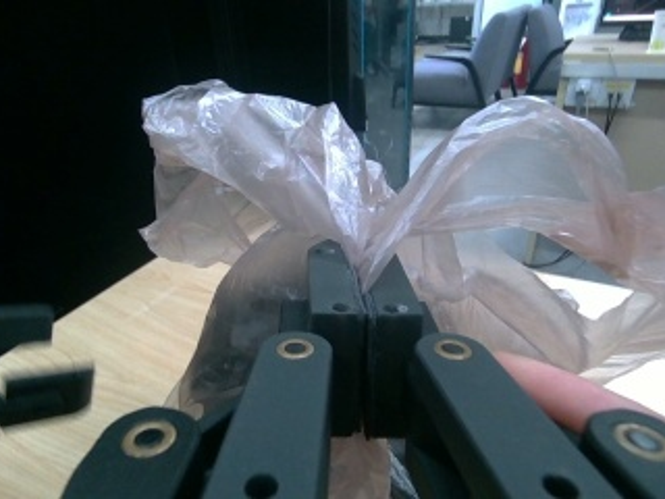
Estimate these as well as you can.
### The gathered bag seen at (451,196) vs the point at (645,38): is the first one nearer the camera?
yes

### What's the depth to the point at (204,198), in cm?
about 14.4 cm

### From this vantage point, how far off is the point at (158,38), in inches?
about 51.2 in

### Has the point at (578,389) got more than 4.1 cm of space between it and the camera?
yes

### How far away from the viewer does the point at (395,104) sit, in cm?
about 191.4 cm

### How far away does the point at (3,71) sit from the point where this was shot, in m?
about 0.972 m

